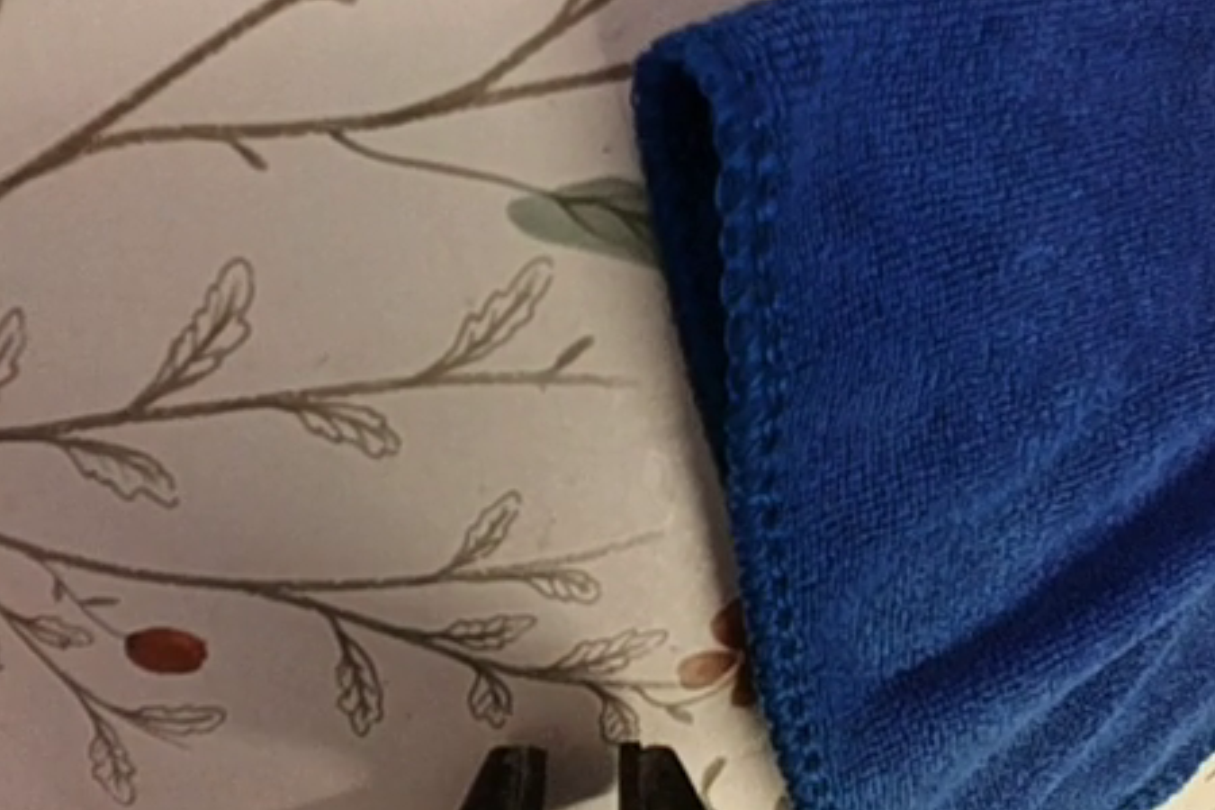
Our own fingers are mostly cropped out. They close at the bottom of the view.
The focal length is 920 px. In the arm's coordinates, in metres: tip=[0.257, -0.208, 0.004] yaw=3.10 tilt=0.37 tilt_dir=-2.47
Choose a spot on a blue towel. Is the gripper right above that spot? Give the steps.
Blue towel: at (1059, 255)
Going straight down, the gripper lands at: (577, 769)
Gap right in the image ≈ 0.055 m
Gap up in the image ≈ 0.057 m
Image right, in the arm's axes = (cos(yaw), sin(yaw)) = (cos(3.10), sin(3.10)) = (-0.999, 0.042)
Image up, in the arm's axes = (-sin(yaw), cos(yaw)) = (-0.042, -0.999)
Move = gap right × image right + gap up × image up = 0.055 × (-0.999, 0.042) + 0.057 × (-0.042, -0.999) = (-0.057, -0.055) m
New position = tip + move = (0.257, -0.208) + (-0.057, -0.055) = (0.200, -0.263) m
Length of the move = √((-0.057)² + (-0.055)²) = 0.079 m
Lined up (within 0.02 m)? 0.079 ≥ 0.02, so no
